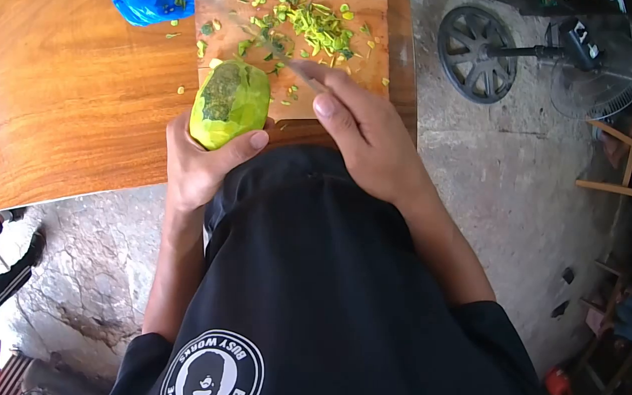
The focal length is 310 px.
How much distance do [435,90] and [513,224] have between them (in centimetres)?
104.7

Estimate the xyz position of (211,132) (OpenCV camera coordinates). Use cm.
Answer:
(-8.9, -5.8, 25.4)

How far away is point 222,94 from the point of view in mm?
244

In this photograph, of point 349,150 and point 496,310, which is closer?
point 349,150

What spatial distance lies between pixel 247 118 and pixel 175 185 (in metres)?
0.10

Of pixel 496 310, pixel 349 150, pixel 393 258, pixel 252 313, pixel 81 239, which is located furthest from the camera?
pixel 81 239

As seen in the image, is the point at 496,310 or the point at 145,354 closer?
the point at 145,354

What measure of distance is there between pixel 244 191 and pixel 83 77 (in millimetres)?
459

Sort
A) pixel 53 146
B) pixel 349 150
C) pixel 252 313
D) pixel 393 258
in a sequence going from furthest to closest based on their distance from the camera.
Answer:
pixel 53 146 → pixel 393 258 → pixel 349 150 → pixel 252 313

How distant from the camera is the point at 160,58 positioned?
0.50 m

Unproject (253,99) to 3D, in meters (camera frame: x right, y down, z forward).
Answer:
(-0.053, -0.087, 0.259)

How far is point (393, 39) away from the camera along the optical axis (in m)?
0.55

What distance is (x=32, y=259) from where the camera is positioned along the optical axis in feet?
4.14

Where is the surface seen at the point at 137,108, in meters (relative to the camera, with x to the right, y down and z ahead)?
(-0.351, -0.189, 0.529)

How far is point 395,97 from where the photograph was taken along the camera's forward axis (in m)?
0.58

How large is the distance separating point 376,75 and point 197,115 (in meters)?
0.41

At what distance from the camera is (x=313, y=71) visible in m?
0.24

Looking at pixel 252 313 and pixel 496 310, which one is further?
pixel 496 310

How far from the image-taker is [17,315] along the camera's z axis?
154.5 centimetres

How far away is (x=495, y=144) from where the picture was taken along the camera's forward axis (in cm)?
152.6

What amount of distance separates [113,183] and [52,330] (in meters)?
2.23

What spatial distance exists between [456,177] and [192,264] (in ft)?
5.14

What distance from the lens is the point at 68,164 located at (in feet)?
1.75
